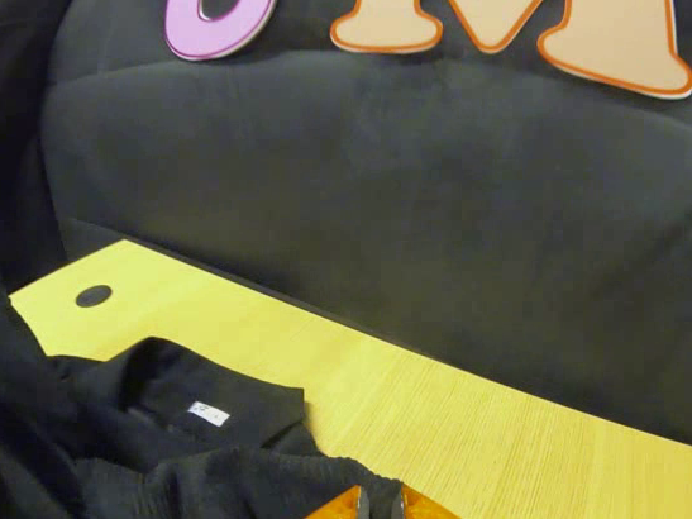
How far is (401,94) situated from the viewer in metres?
0.387

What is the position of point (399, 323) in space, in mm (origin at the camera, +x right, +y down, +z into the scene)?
(64, 86, 495)

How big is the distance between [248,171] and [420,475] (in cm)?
43.6

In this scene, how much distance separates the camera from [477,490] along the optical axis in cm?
25.7

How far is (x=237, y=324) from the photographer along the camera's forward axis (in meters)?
0.444

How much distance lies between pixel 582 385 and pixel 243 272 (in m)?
0.481

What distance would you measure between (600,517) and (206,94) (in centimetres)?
67.9

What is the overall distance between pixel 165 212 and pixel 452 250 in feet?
1.485

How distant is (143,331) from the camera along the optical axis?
430 mm

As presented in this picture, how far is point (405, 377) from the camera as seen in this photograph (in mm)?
374

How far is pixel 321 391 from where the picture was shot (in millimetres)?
356

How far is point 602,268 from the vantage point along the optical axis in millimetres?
351

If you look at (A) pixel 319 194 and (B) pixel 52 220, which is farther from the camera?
(B) pixel 52 220

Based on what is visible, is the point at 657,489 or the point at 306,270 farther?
the point at 306,270

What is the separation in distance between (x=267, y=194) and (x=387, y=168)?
0.166 meters

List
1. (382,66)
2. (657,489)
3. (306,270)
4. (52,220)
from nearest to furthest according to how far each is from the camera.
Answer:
(657,489)
(382,66)
(306,270)
(52,220)

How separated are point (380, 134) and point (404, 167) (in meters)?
0.047

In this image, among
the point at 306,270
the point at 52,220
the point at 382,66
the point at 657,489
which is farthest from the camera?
the point at 52,220

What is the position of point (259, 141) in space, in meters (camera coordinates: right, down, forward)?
(-0.104, -0.169, 0.490)

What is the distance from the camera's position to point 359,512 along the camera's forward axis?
0.348 ft

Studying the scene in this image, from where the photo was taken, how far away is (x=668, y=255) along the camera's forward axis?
310 millimetres

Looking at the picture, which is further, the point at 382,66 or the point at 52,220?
the point at 52,220

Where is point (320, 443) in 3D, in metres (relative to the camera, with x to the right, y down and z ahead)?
(-0.022, 0.162, 0.299)
